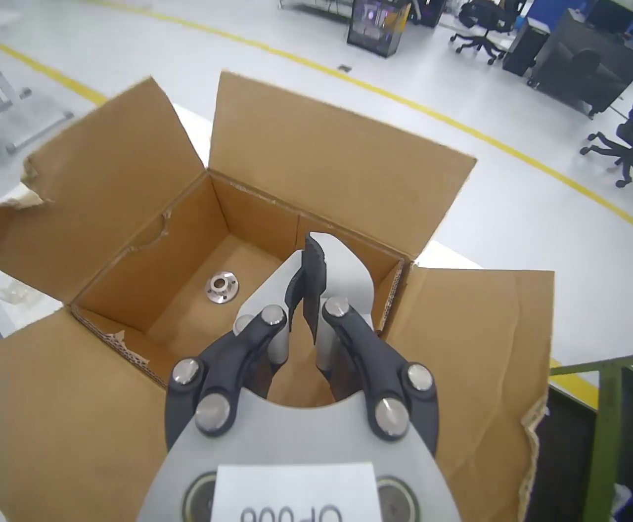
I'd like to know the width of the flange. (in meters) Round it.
0.06 m
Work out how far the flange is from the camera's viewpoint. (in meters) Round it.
0.39 m
